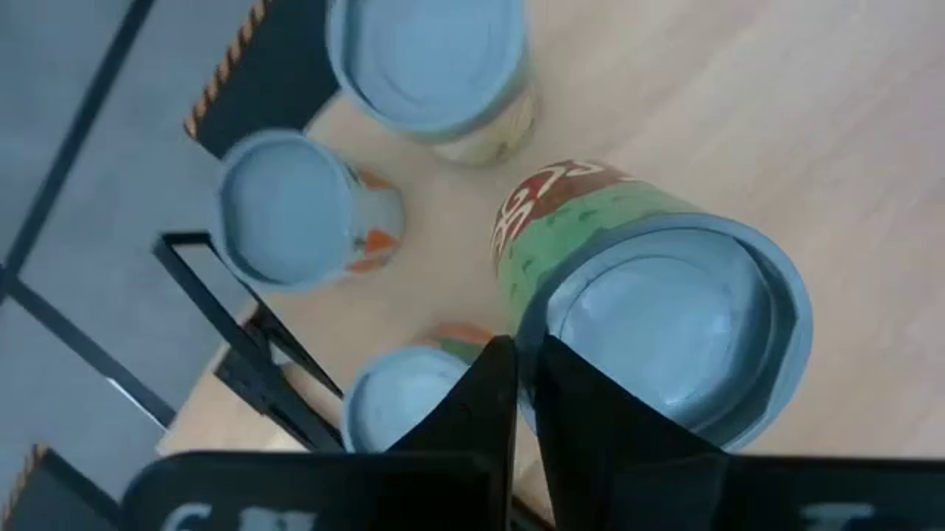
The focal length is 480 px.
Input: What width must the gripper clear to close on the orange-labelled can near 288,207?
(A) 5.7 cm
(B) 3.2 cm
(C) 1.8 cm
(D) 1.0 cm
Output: (A)
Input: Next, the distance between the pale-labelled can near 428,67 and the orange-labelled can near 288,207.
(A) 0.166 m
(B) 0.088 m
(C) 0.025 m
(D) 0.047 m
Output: (B)
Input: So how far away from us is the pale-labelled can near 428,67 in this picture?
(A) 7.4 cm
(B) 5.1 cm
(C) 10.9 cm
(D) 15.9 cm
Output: (D)
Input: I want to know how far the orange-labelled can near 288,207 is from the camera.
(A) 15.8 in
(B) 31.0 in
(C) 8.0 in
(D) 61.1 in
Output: (C)
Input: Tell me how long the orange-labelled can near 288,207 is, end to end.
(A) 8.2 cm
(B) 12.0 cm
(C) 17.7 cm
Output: (A)
